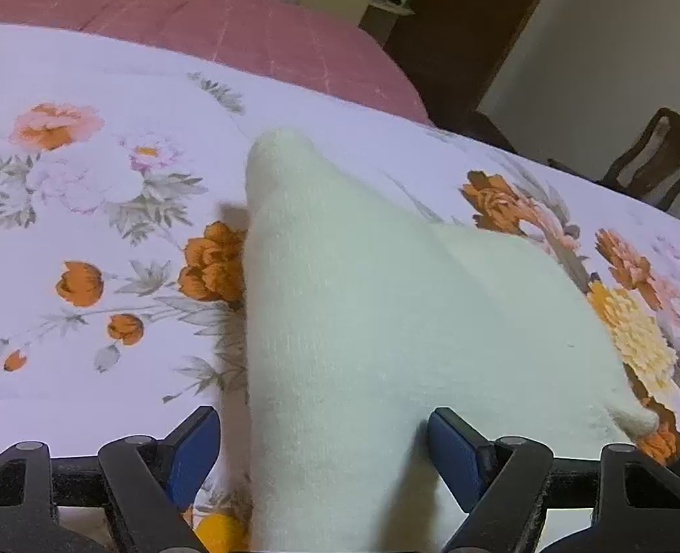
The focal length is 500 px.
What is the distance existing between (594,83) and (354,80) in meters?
1.935

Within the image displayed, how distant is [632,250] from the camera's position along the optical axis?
421 millimetres

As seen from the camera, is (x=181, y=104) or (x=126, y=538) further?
(x=181, y=104)

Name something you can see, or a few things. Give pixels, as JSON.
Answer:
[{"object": "cream knitted sock-like garment", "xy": [357, 318]}]

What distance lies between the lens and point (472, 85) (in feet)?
10.111

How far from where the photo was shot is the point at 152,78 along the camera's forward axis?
0.979ft

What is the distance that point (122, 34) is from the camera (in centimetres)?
96.5

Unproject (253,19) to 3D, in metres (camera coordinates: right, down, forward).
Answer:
(-0.265, -0.812, 1.396)

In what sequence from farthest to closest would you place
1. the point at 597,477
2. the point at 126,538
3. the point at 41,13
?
the point at 41,13
the point at 597,477
the point at 126,538

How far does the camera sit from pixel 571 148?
8.446 feet

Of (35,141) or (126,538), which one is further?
(35,141)

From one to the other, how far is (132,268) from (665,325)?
1.272 ft

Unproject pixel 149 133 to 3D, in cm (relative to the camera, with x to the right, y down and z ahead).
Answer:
(-10.4, -8.0, 25.1)

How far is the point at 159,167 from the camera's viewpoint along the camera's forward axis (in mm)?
234

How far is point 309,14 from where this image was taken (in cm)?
168.8

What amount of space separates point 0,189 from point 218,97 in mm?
167

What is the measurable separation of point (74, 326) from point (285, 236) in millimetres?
87

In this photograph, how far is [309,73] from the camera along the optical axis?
1.159m
